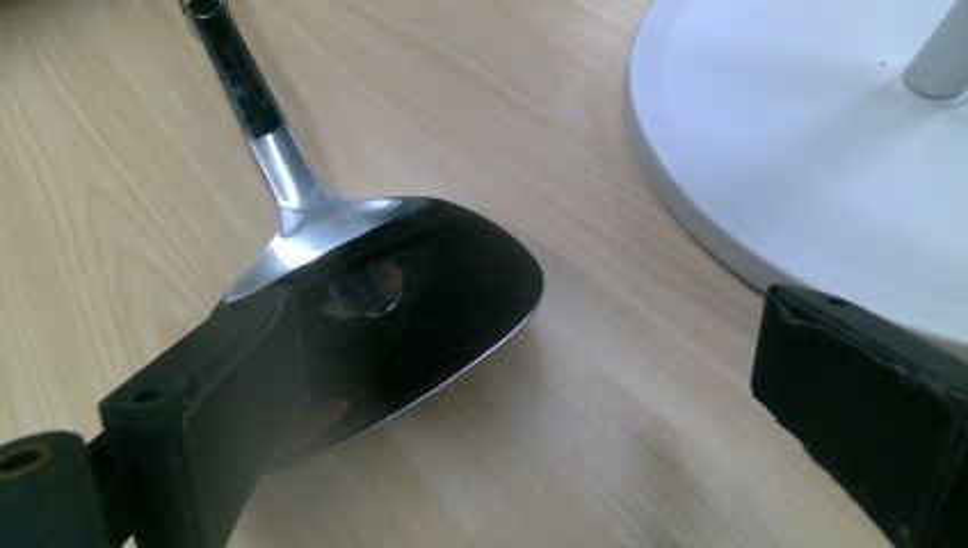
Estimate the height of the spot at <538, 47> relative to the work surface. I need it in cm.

0.0 cm

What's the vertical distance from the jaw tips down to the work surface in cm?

4.4 cm

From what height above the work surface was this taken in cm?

14.6 cm

